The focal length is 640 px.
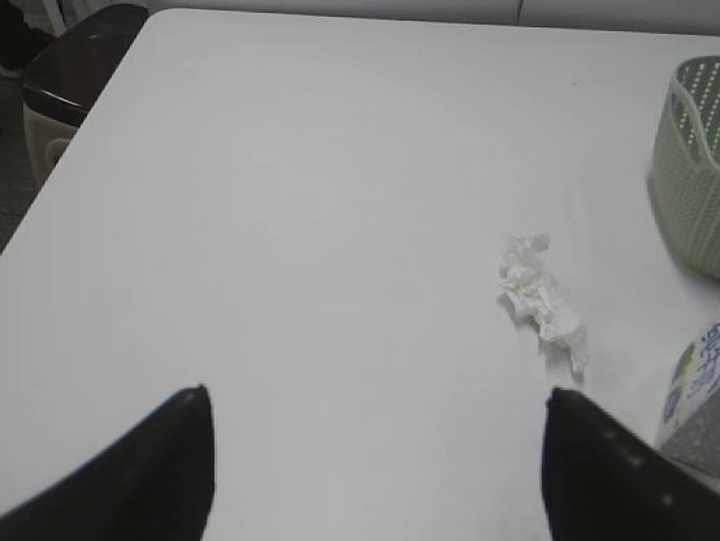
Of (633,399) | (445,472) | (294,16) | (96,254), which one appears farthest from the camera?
(294,16)

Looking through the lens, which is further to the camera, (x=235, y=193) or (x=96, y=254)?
(x=235, y=193)

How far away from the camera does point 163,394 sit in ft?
1.276

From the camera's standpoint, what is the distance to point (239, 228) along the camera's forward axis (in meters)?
0.478

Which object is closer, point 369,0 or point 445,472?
point 445,472

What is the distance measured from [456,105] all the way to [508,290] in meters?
0.225

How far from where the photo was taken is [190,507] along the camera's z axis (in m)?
0.108

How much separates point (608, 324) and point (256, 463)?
0.788ft

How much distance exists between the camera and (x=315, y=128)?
55.5 cm

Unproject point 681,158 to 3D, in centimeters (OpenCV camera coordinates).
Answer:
(21.3, -7.4, 42.3)

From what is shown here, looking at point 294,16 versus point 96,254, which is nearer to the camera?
point 96,254

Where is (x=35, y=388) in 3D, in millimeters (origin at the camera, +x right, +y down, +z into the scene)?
(-196, 71, 393)

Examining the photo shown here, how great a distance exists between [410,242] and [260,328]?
12.7 centimetres

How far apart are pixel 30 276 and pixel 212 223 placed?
129 millimetres

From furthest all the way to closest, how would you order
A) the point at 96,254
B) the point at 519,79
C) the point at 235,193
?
the point at 519,79 > the point at 235,193 > the point at 96,254

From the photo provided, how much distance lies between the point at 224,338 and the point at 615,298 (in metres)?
0.263

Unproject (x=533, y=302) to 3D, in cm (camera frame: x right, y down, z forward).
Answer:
(11.1, 2.0, 40.9)

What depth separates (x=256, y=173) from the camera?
1.697 ft

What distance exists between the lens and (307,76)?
1.990 feet

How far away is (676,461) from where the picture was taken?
1.193 feet

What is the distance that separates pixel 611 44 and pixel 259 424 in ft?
1.687

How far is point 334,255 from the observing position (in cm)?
46.0

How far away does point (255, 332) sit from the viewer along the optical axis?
41.7 cm
